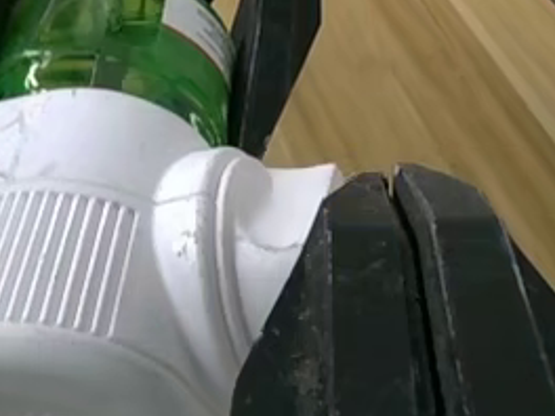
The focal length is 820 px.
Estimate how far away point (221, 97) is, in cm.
15.0
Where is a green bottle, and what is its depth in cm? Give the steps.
Position in the image: (87, 9)
Opposite edges: (8, 25), (229, 67)
Size in pixels = √((229 - 8)² + (67 - 25)²) = 225 px
True size ≈ 4.1 cm
Distance from the camera = focal length × true size / size in pixels = 820 × 4.1 / 225 = 14.9 cm
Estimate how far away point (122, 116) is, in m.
0.104
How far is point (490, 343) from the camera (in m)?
0.064
